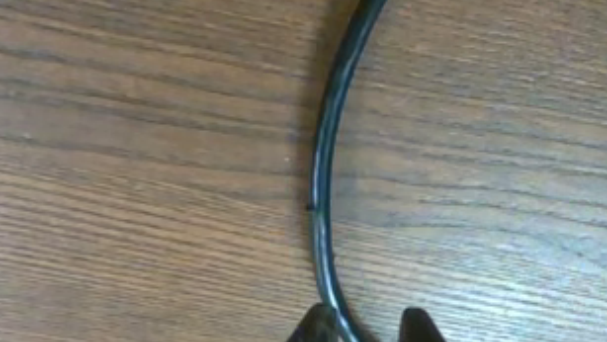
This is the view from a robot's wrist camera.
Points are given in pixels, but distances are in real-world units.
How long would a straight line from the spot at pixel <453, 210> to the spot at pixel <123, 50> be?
3.7 in
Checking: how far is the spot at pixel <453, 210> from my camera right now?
6.8 in
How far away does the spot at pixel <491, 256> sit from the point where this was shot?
7.0 in
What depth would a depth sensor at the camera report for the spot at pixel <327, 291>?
7.0 in
